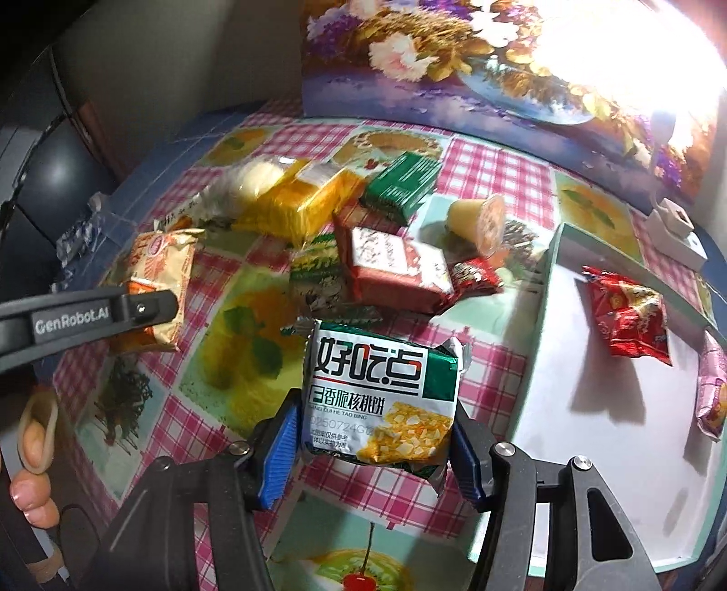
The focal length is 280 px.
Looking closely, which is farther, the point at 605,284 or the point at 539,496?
the point at 605,284

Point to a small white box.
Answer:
(674,229)

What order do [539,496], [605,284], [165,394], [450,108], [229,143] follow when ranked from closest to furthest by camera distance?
[539,496]
[605,284]
[165,394]
[450,108]
[229,143]

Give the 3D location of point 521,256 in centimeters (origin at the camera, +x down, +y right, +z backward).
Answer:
(-5.1, 12.2, -19.5)

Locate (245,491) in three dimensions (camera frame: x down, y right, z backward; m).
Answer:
(0.047, -0.034, -0.062)

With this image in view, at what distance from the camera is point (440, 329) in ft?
0.577

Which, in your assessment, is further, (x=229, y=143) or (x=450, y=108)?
(x=229, y=143)

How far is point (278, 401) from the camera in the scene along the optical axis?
165 mm

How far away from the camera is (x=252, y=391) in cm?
17.0

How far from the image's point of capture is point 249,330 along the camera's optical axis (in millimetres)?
190

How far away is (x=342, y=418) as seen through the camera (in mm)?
97

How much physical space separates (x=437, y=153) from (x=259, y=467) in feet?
1.033

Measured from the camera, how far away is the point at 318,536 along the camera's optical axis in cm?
12.6

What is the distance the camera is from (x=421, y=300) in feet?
0.523

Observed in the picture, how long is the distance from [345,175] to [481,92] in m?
0.215

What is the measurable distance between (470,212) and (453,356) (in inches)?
4.77

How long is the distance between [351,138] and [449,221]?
0.632ft

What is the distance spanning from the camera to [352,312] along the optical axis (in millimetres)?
171

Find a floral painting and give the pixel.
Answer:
(454, 63)
